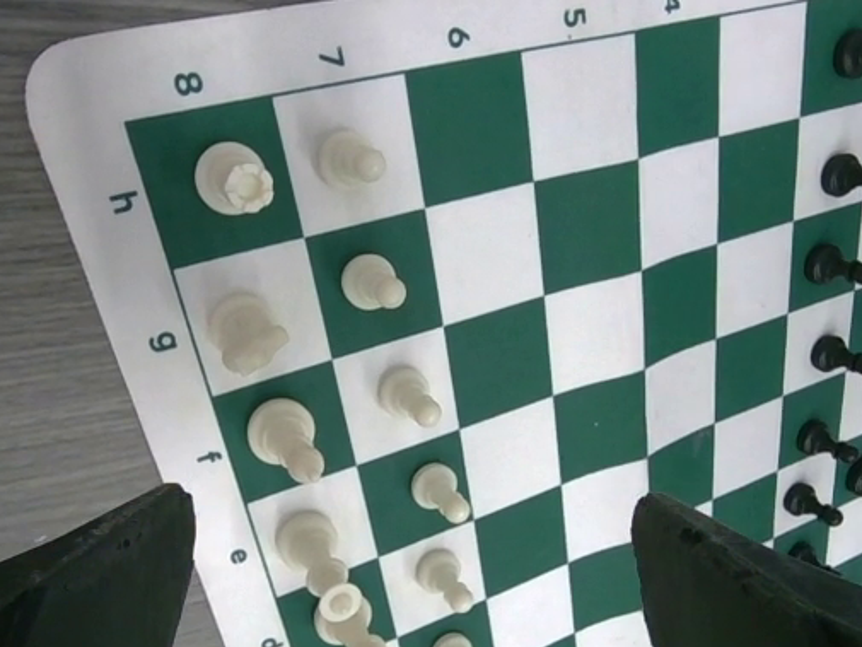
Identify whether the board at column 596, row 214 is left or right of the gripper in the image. right
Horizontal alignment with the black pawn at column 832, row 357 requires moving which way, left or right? right
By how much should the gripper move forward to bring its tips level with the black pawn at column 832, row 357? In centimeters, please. 13.3 centimeters
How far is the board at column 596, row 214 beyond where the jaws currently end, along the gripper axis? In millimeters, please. 121 millimeters
